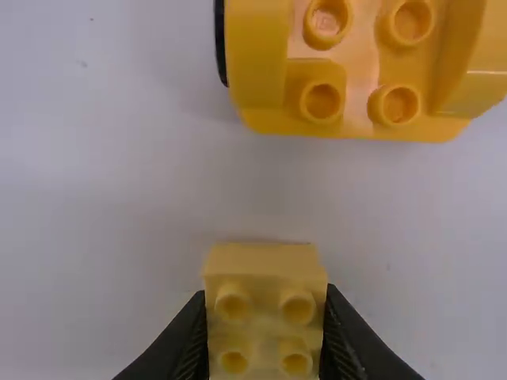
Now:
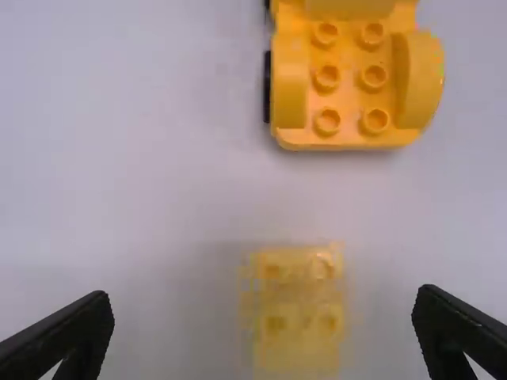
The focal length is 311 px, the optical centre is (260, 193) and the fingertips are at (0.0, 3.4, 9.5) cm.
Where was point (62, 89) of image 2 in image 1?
out of view
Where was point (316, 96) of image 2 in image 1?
[306, 50]
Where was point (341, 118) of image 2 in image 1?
[342, 95]
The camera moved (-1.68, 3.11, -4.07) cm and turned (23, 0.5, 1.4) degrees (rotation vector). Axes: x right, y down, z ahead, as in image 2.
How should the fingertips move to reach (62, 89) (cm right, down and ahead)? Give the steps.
Match in image 1: out of view, so can't triangulate
Estimated depth ≈ 14.2 cm
Right of the camera ≈ -9.2 cm
Down from the camera ≈ -4.8 cm
Offset = (right, down, depth) - fingertips = (-9.2, -4.8, 14.2) - (0.0, 3.4, 9.5) = (-9.2, -8.2, 4.7) cm
Between the fingers? no
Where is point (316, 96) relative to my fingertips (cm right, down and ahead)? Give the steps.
Match in image 1: (306, 50)
Lens distortion: small
With the camera's turn undone = (306, 50) rotated by (-23, -0.5, -1.4) degrees = (297, 183)
Disparity in y = 183 - 96 = 87 px
Pixels from centre = 183 - 193 = -10 px
Depth = (focal length · move down - pixels from centre · move ahead) / disparity = (311 · 3.11 - (-10) · (-4.07)) / 87 = (967.21 - 40.7) / 87 = 926.51 / 87 = 10.6 cm
Right of the camera = (x - centre x) · depth / focal length = (316 - 260) · 10.6 / 311 = 1.9 cm
Down from the camera = (y - centre y) · depth / focal length = (96 - 193) · 10.6 / 311 = -3.3 cm
Offset = (right, down, depth) - fingertips = (1.9, -3.3, 10.6) - (0.0, 3.4, 9.5) = (1.9, -6.7, 1.1) cm
Between the fingers? no
